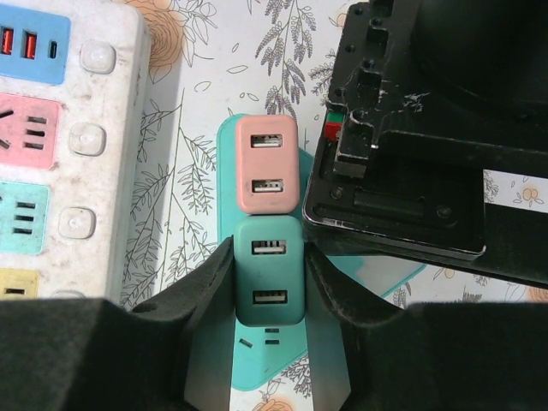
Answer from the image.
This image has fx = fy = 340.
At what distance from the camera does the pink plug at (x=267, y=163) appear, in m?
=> 0.127
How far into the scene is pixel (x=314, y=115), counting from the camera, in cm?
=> 22.2
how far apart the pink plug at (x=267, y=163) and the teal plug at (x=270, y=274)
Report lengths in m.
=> 0.041
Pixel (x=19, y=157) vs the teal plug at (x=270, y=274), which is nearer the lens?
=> teal plug at (x=270, y=274)
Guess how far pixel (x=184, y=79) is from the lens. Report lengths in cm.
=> 20.6
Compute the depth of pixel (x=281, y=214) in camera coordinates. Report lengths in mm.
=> 128
